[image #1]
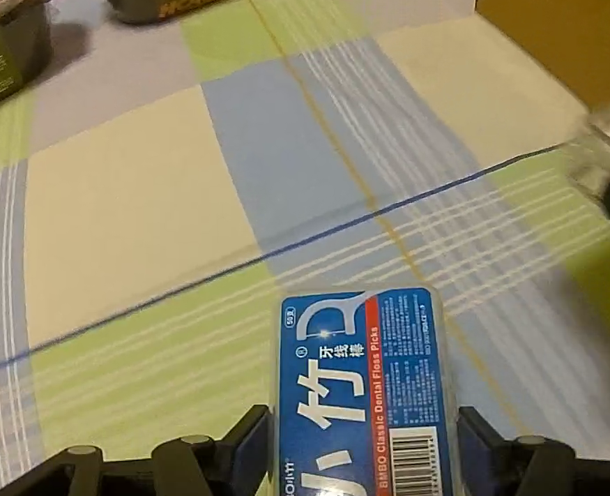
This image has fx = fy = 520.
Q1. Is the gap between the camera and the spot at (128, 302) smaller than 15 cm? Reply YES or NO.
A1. NO

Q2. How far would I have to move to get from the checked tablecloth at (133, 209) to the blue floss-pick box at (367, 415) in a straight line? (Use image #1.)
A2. 23.8 cm

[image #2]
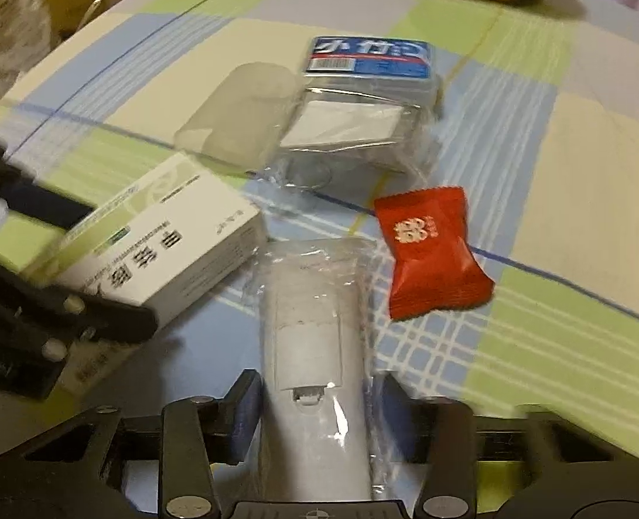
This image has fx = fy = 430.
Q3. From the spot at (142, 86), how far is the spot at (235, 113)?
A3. 10.6 cm

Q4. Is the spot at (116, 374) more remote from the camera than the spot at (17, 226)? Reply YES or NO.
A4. NO

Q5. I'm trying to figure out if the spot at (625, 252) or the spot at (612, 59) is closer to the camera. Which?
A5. The spot at (625, 252)

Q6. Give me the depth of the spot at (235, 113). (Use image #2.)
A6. 27.9 cm

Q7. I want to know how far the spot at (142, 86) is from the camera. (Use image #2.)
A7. 31.8 cm

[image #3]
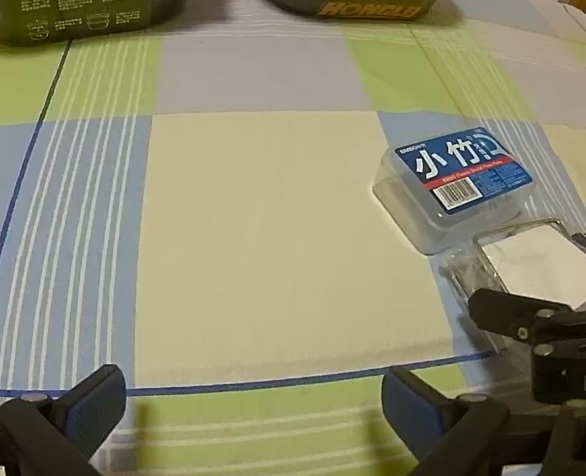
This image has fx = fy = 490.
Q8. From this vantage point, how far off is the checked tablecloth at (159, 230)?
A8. 24.4 cm

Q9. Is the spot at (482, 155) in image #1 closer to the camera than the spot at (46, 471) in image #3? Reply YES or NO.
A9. NO

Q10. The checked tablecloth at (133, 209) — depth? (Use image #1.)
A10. 32.4 cm

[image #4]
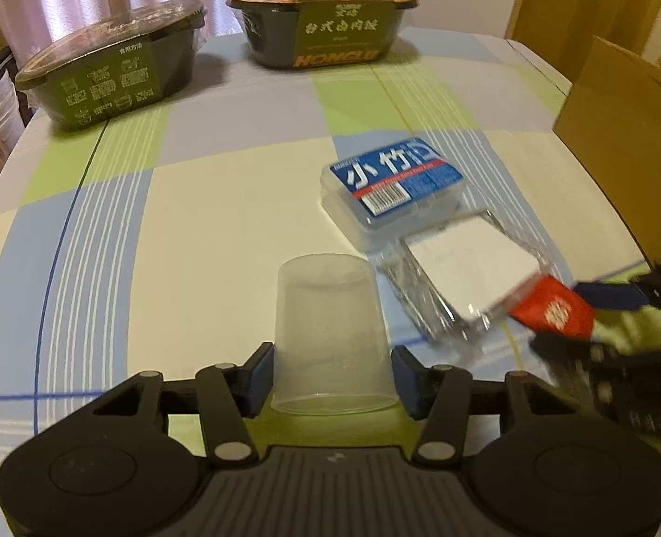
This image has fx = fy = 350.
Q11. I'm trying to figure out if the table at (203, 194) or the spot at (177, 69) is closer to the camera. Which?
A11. The table at (203, 194)

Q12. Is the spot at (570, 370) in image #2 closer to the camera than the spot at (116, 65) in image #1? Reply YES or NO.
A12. YES

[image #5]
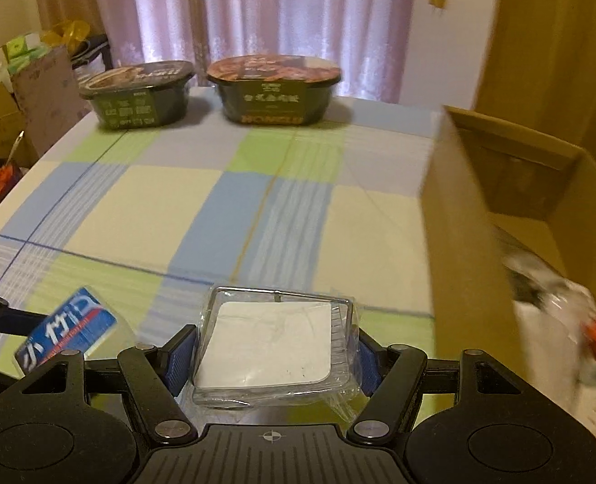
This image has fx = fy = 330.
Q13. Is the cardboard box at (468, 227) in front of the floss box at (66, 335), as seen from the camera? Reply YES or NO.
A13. NO

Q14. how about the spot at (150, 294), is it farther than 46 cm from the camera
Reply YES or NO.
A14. NO

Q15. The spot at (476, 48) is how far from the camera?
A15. 54.4 cm

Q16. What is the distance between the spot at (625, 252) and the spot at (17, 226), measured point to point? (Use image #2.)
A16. 36.7 cm

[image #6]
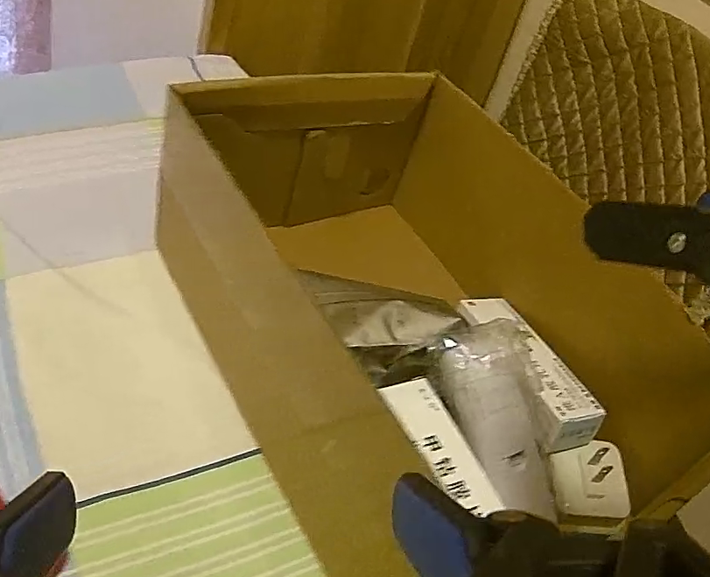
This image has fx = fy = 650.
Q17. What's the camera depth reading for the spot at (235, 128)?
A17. 41.8 cm

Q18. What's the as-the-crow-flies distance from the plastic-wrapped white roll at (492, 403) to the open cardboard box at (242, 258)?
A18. 15.4 cm

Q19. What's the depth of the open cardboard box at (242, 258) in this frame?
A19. 32.3 cm

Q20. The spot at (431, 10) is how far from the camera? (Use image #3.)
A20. 45.4 cm

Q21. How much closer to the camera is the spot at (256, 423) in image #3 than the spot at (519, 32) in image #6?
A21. 75.8 cm

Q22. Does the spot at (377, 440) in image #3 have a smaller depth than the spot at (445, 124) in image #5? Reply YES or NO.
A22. YES

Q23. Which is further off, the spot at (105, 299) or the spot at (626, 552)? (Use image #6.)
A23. The spot at (105, 299)

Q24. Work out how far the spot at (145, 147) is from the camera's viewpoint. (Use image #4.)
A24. 26.4 cm

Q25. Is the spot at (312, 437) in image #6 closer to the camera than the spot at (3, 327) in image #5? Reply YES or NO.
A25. NO

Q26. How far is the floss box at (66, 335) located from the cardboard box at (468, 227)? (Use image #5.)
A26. 29.0 cm

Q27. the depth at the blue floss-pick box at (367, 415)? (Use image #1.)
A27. 13.6 cm

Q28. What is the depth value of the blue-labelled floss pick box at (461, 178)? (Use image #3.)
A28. 25.5 cm

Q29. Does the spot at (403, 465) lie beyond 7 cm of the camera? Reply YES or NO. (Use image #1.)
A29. YES

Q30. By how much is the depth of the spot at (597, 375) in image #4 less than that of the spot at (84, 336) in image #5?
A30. 4.3 cm

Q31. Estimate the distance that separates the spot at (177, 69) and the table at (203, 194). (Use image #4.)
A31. 16.9 cm

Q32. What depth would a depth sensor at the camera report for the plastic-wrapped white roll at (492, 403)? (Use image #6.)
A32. 35.1 cm

